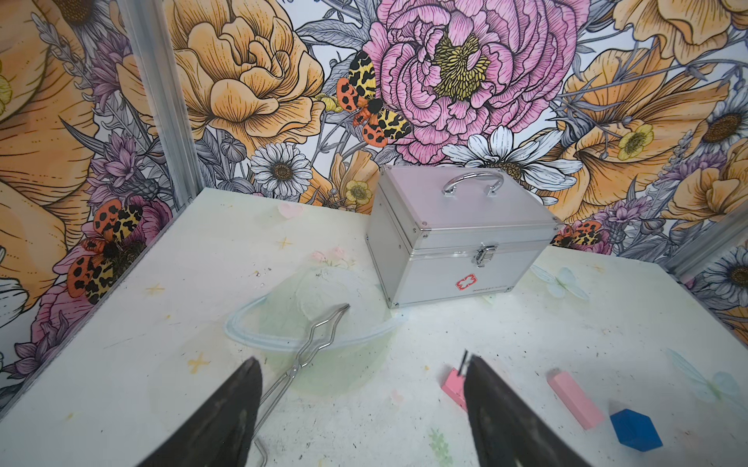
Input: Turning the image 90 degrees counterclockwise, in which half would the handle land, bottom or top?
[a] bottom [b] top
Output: [b]
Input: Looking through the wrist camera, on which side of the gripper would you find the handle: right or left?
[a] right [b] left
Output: [a]
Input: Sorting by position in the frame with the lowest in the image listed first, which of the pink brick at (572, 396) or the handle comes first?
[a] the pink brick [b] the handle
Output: [a]
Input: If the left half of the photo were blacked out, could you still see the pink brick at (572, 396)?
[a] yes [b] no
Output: [a]
